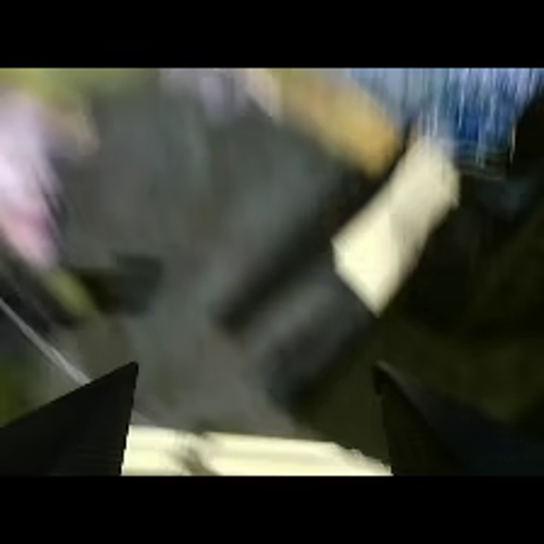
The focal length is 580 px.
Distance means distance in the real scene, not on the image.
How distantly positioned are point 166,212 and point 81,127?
2.29 inches

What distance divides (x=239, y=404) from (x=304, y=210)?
11.6cm

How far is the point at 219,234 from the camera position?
31.4 cm

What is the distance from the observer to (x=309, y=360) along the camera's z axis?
34.1cm

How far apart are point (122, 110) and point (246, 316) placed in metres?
0.13

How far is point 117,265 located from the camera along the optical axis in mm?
298

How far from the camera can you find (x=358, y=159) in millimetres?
336

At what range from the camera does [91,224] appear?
0.954 ft

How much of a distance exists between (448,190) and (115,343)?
218mm

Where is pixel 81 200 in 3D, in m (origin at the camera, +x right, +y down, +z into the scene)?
(-0.085, -0.040, 0.288)

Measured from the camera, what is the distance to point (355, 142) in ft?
1.10

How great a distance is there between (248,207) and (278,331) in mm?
72

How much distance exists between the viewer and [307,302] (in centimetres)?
33.6

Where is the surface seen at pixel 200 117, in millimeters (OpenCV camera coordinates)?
(-28, -85, 303)

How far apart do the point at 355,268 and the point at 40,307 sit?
0.577 feet

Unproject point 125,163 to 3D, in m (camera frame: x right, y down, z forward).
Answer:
(-0.064, -0.059, 0.293)

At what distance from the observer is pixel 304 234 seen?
0.33 meters

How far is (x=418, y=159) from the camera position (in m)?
0.35
